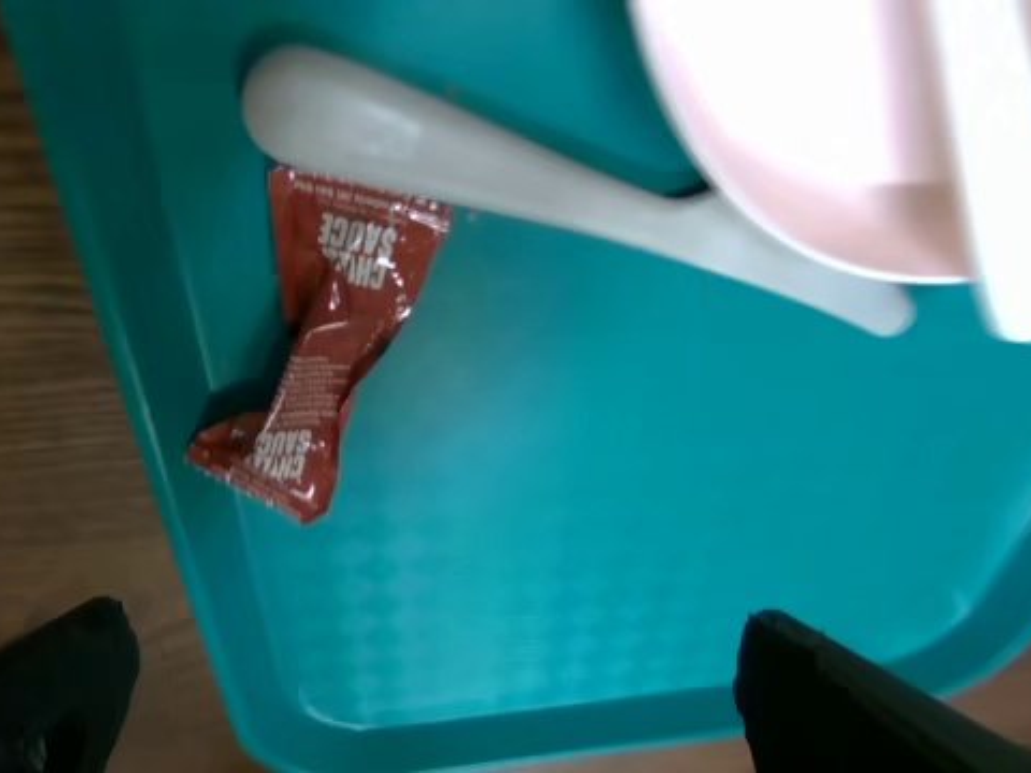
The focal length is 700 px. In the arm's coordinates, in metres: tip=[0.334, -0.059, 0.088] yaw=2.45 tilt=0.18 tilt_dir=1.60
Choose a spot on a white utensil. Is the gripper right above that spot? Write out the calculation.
White utensil: at (1025, 224)
Where the gripper would land: (394, 337)
Gap right in the image ≈ 0.127 m
Gap up in the image ≈ 0.033 m
Image right, in the arm's axes = (cos(yaw), sin(yaw)) = (cos(2.45), sin(2.45)) = (-0.770, 0.638)
Image up, in the arm's axes = (-sin(yaw), cos(yaw)) = (-0.638, -0.770)
Move = gap right × image right + gap up × image up = 0.127 × (-0.770, 0.638) + 0.033 × (-0.638, -0.770) = (-0.119, 0.056) m
Goal = tip + move = (0.334, -0.059) + (-0.119, 0.056) = (0.215, -0.003) m
Length of the move = √((-0.119)² + 0.056²) = 0.132 m
Lined up (within 0.02 m)? 0.132 ≥ 0.02, so no
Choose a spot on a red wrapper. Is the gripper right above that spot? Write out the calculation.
Red wrapper: at (357, 235)
Where the gripper would land: (394, 337)
Gap right in the image ≈ -0.007 m
Gap up in the image ≈ 0.026 m
Image right, in the arm's axes = (cos(yaw), sin(yaw)) = (cos(2.45), sin(2.45)) = (-0.770, 0.638)
Image up, in the arm's axes = (-sin(yaw), cos(yaw)) = (-0.638, -0.770)
Move = gap right × image right + gap up × image up = -0.007 × (-0.770, 0.638) + 0.026 × (-0.638, -0.770) = (-0.011, -0.024) m
Goal = tip + move = (0.334, -0.059) + (-0.011, -0.024) = (0.323, -0.083) m
Length of the move = √((-0.011)² + (-0.024)²) = 0.026 m
Lined up (within 0.02 m)? 0.026 ≥ 0.02, so no
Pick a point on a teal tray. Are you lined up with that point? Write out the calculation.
Teal tray: at (654, 458)
Where the gripper would land: (394, 337)
Gap right in the image ≈ 0.077 m
Gap up in the image ≈ -0.051 m
Image right, in the arm's axes = (cos(yaw), sin(yaw)) = (cos(2.45), sin(2.45)) = (-0.770, 0.638)
Image up, in the arm's axes = (-sin(yaw), cos(yaw)) = (-0.638, -0.770)
Move = gap right × image right + gap up × image up = 0.077 × (-0.770, 0.638) + (-0.051) × (-0.638, -0.770) = (-0.027, 0.088) m
Goal = tip + move = (0.334, -0.059) + (-0.027, 0.088) = (0.307, 0.029) m
Length of the move = √((-0.027)² + 0.088²) = 0.092 m
Lined up (within 0.02 m)? 0.092 ≥ 0.02, so no
